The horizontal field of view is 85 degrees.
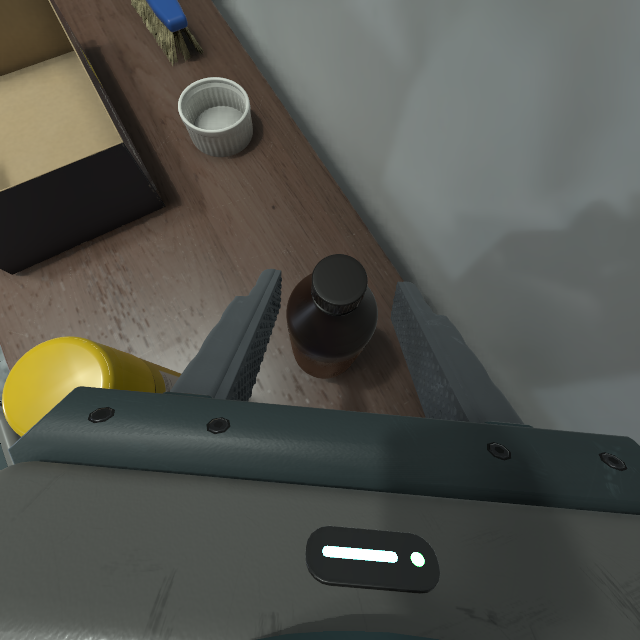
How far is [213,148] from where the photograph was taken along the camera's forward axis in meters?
0.457

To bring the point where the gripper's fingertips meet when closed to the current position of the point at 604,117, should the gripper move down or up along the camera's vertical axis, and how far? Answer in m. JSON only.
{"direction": "up", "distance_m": 0.086}

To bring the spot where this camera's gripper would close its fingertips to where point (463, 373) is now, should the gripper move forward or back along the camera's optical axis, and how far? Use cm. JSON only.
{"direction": "back", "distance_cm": 9.0}

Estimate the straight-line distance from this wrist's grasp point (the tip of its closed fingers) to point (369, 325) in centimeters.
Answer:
5.7

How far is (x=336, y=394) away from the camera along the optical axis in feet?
1.280

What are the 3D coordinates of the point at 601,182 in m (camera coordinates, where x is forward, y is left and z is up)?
(0.188, -0.153, 0.075)

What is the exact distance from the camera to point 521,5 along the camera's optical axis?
18.1cm

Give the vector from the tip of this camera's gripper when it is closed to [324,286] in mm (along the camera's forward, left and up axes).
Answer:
(-3, 8, 4)

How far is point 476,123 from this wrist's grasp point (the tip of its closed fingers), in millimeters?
160

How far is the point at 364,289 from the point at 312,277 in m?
0.032

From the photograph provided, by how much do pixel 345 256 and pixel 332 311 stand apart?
34 millimetres

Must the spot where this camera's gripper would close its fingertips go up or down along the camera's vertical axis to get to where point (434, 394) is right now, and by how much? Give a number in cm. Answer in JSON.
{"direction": "down", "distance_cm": 4.2}

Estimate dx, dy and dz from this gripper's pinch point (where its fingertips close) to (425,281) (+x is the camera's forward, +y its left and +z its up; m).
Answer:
(0.204, -0.115, 0.030)

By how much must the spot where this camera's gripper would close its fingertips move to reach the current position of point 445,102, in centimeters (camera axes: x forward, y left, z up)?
(4.9, -8.2, 14.6)

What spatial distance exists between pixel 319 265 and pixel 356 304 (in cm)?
3.3

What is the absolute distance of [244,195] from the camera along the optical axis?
458 mm

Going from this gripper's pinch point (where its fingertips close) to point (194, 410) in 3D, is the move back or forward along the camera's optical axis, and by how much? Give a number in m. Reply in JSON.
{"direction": "back", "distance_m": 0.133}

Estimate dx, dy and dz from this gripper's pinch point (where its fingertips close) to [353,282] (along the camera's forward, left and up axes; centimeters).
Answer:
(-0.1, -0.9, 0.7)

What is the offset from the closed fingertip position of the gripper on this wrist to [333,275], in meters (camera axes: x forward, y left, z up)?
(-0.001, 0.002, 0.011)

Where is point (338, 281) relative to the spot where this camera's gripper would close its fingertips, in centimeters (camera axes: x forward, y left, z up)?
(-0.2, -0.1, 0.8)
